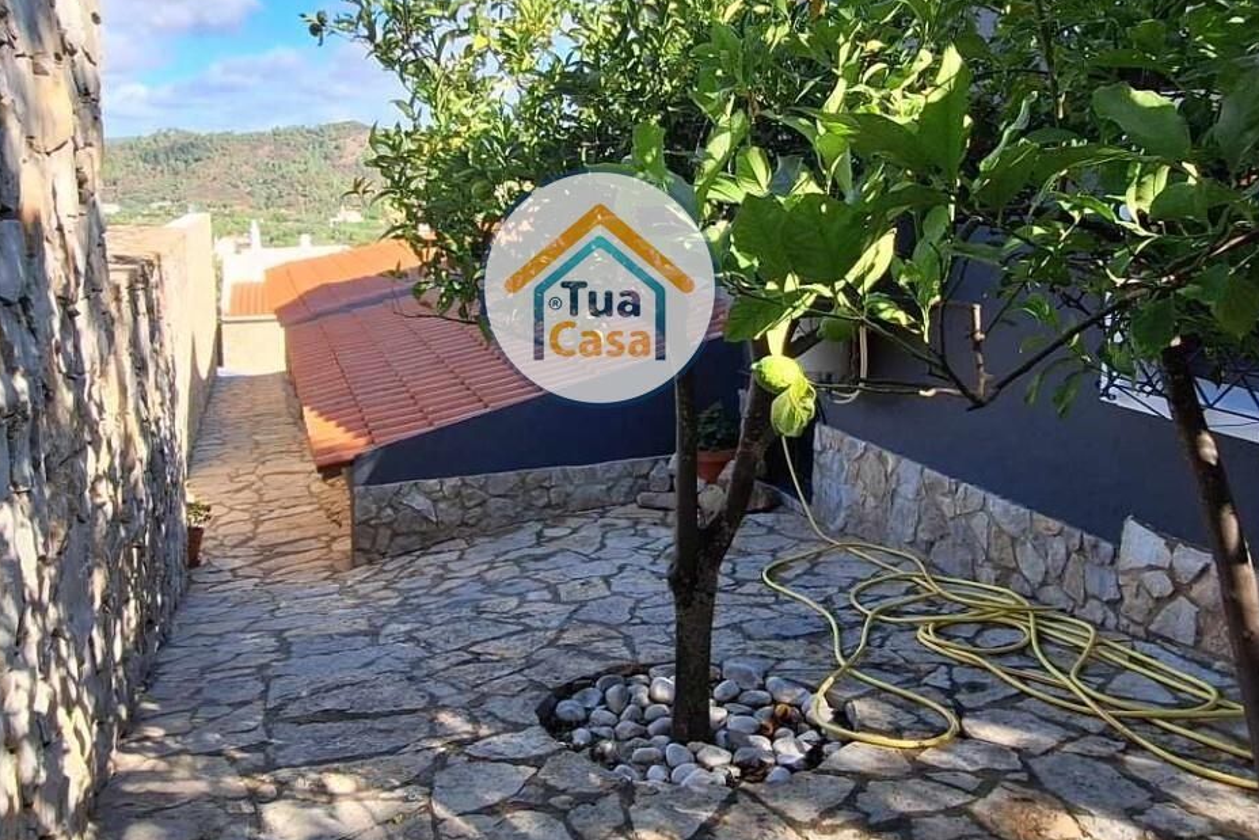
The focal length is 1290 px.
1. Along its longest axis, how long is the tree trunk at <704, 548>?
a) 6 ft
b) 3 ft
b) 3 ft
2. nearer the camera? the yellow garden hose at <1001, 653> or the tree trunk at <704, 548>
a) the yellow garden hose
b) the tree trunk
b) the tree trunk
3. How far back from the lens is the small tree at <585, 117>?
a) 6 ft
b) 25 ft
c) 3 ft
d) 12 ft
d) 12 ft
